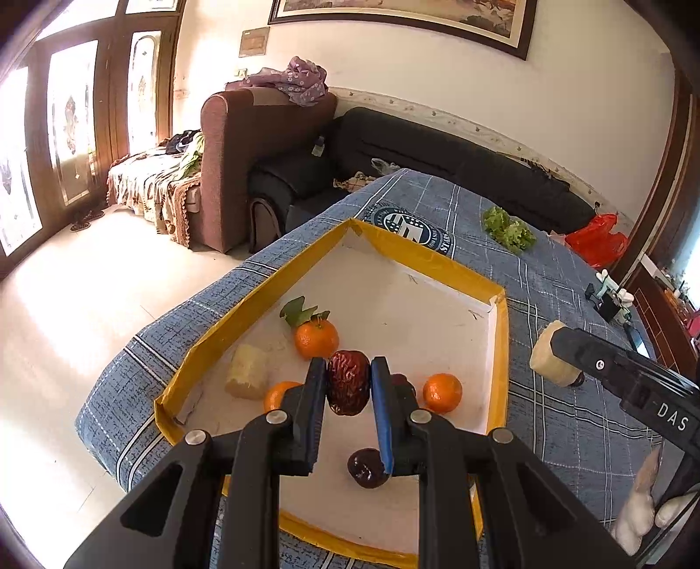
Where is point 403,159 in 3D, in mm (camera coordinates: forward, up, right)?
(1390, 780, 315)

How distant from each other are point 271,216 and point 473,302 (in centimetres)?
120.1

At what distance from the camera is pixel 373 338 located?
25.5cm

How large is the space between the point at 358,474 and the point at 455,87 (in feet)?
6.12

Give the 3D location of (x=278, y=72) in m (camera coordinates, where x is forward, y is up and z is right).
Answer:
(0.998, 1.139, -0.364)

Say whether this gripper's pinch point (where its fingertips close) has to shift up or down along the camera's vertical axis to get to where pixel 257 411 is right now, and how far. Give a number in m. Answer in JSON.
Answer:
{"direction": "down", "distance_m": 0.052}

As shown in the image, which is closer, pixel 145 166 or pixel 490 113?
pixel 490 113

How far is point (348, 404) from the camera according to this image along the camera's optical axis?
0.10 metres

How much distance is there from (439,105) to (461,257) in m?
1.50

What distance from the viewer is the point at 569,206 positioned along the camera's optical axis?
113.5 centimetres

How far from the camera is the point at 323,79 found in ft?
3.59

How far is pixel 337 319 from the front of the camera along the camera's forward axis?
10.35 inches

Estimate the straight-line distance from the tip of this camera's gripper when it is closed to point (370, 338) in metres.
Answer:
0.13

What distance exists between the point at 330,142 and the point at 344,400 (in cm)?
168.4

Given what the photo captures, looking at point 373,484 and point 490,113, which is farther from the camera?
point 490,113

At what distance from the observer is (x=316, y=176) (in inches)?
51.40

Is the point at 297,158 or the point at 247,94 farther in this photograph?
the point at 297,158

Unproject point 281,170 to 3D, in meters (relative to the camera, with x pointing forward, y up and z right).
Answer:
(1.190, 0.610, -0.331)

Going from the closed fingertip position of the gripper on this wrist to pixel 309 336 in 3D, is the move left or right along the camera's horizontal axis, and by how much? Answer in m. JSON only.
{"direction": "left", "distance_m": 0.031}

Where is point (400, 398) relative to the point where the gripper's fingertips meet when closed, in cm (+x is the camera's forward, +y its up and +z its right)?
(-4.6, 0.0, 1.7)

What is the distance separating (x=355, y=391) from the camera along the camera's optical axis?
10.2 cm

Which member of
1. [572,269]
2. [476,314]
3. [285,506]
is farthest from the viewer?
[572,269]

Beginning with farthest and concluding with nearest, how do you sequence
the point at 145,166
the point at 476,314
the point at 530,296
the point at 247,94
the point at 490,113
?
the point at 145,166 → the point at 490,113 → the point at 247,94 → the point at 530,296 → the point at 476,314

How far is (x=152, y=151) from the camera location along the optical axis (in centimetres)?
164.0

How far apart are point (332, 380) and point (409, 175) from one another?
65.7 centimetres

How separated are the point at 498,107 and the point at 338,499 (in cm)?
187.7

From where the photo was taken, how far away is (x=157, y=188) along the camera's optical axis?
1.26 m
